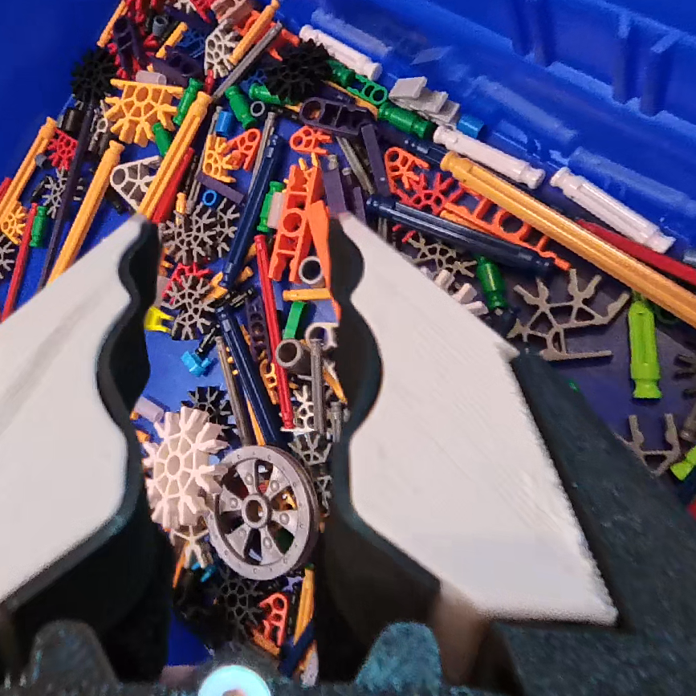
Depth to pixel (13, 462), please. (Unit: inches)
3 inches
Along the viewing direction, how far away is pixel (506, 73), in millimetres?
155 millimetres
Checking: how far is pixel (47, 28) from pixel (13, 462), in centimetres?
22 centimetres
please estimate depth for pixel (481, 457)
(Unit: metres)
0.08 metres
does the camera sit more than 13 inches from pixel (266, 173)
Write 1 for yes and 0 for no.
0
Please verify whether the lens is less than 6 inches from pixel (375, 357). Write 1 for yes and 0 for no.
1
